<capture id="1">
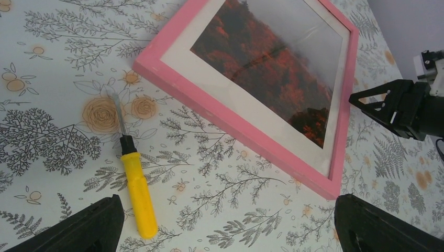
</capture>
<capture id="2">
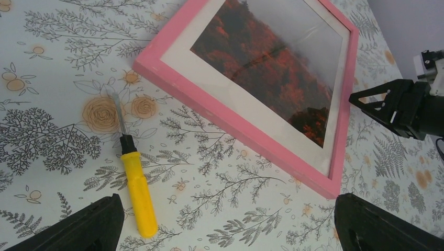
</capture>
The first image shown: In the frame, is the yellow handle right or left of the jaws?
left
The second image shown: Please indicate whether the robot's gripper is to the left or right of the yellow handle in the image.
right
